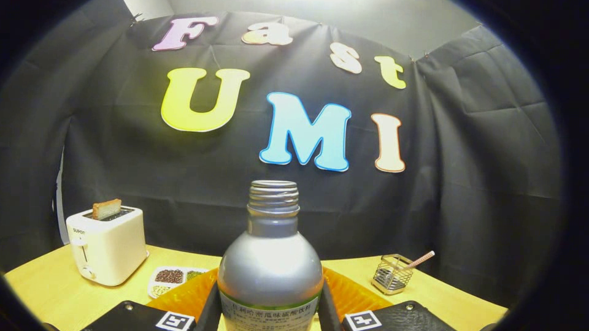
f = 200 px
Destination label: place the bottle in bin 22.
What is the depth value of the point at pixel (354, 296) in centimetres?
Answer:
around 8.6 cm
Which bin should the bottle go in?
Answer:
The bottle should go in bin 22.
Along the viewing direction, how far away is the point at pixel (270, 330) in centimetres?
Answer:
around 7.5 cm
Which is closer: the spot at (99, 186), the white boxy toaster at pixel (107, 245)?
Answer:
the white boxy toaster at pixel (107, 245)
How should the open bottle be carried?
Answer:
Upright, with a gentle grip.
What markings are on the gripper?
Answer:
There are black and white square markers on both sides of it.
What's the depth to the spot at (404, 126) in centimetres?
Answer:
around 86.1 cm
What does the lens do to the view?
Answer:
Fisheye distortion with dark corners.
